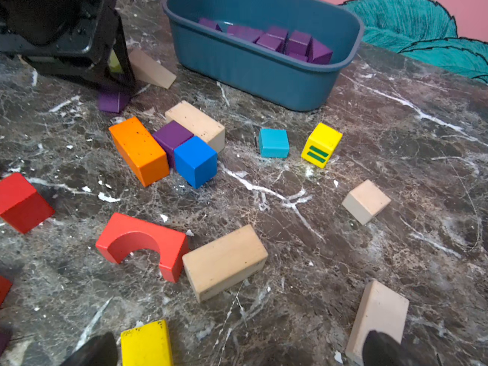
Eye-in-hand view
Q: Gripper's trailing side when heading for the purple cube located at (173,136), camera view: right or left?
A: right
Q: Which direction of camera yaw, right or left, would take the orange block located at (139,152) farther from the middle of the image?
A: right
